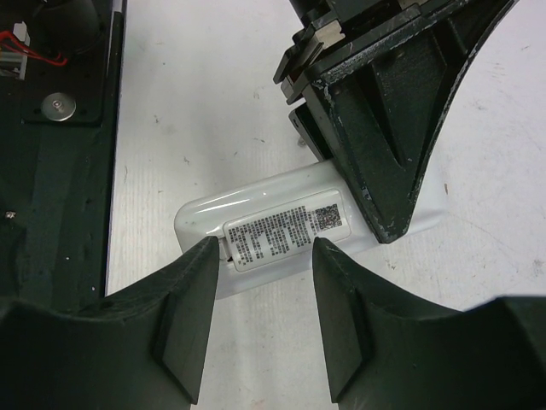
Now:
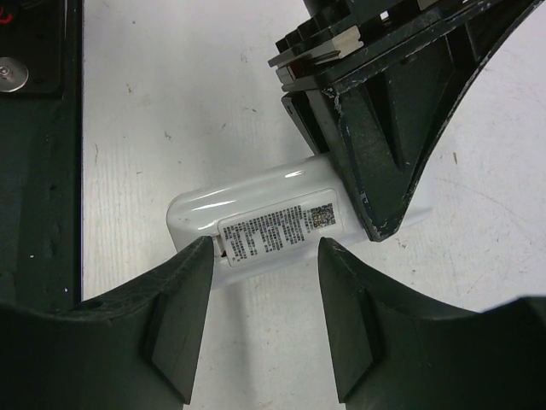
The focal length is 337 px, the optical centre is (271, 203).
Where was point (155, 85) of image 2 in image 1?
[179, 117]
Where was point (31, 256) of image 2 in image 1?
[67, 258]
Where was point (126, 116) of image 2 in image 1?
[153, 143]
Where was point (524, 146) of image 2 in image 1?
[514, 180]
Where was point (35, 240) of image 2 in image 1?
[71, 245]
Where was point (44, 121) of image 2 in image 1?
[85, 145]
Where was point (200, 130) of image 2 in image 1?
[214, 156]
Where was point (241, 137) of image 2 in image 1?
[249, 164]
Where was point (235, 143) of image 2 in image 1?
[245, 169]
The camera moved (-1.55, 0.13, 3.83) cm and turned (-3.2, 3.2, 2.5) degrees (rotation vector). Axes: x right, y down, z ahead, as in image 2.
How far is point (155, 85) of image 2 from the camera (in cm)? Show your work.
In image 1: (179, 117)
Lens distortion: small
Corrected for the turn = (179, 117) rotated by (3.2, -3.2, -2.5) degrees = (153, 100)
Disparity in y = 100 - 85 = 15 px
Pixels from centre = 100 - 203 = -103 px
Depth = (focal length * move down - pixels from centre * move ahead) / disparity = (337 * 0.13 - (-103) * 3.83) / 15 = (43.81 - (-394.49)) / 15 = 438.3 / 15 = 29.2 cm
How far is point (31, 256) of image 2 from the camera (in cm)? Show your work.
In image 1: (67, 258)
Lens distortion: small
Corrected for the turn = (67, 258) rotated by (3.2, -3.2, -2.5) degrees = (45, 250)
Disparity in x = 45 - 31 = 14 px
Pixels from centre = 45 - 271 = -226 px
Depth = (focal length * move right - pixels from centre * move ahead) / disparity = (337 * (-1.55) - (-226) * 3.83) / 14 = (-522.35 - (-865.58)) / 14 = 343.23 / 14 = 24.5 cm
